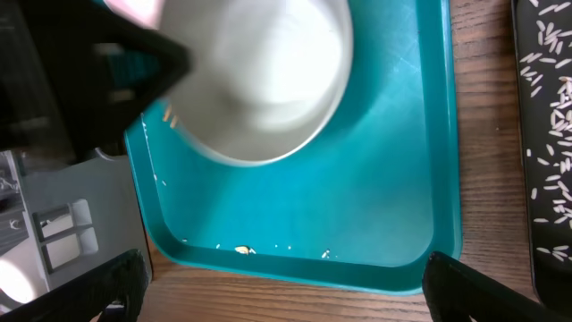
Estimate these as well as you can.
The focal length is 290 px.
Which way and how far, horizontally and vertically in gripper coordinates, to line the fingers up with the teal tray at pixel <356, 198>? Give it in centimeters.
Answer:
right by 5.4 cm / down by 4.5 cm
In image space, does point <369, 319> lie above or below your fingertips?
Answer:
below
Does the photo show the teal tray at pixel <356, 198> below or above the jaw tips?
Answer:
above
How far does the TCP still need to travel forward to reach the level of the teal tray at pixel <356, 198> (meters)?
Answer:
0.115 m
